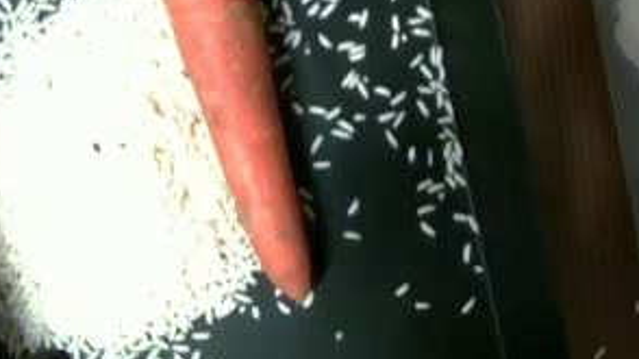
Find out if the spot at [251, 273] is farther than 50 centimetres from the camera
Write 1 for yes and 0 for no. 0
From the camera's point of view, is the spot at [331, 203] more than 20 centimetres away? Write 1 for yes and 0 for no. 1
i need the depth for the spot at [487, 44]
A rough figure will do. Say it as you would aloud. twenty-two centimetres
